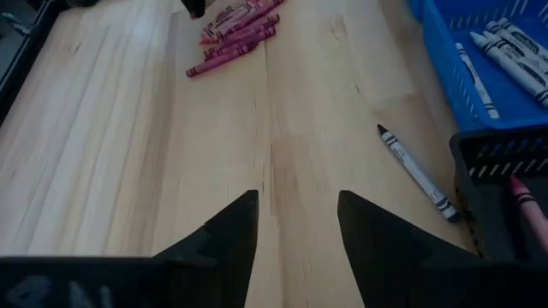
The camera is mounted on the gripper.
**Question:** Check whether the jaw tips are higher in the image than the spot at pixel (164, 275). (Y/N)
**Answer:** Y

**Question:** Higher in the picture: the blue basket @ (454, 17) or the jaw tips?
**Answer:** the blue basket @ (454, 17)

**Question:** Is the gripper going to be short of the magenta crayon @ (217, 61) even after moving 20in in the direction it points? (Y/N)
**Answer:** N

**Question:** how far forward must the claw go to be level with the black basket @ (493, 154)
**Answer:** 6.3cm

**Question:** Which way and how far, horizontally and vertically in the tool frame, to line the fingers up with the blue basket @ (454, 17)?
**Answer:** right 15.1cm, up 8.9cm

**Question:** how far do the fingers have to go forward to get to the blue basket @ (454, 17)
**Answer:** 18.0cm

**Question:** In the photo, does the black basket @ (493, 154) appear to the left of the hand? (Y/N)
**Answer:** N

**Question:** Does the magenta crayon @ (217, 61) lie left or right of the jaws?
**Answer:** left

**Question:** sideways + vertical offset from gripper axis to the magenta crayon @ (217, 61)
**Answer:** left 7.9cm, up 5.0cm

